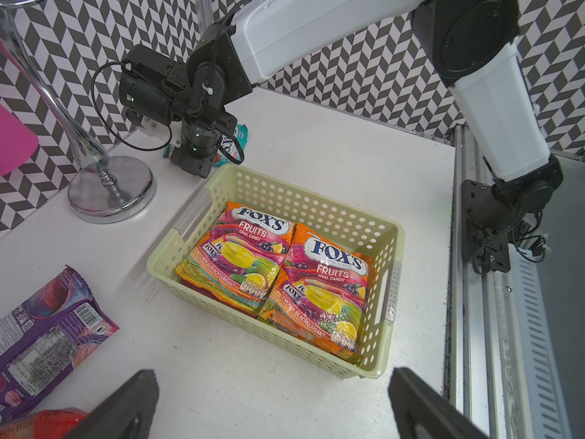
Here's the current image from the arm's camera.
tool tip to the purple candy bag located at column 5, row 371 along axis	12.8 centimeters
fingertip approach offset of the pale green basket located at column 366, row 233	27.4 centimeters
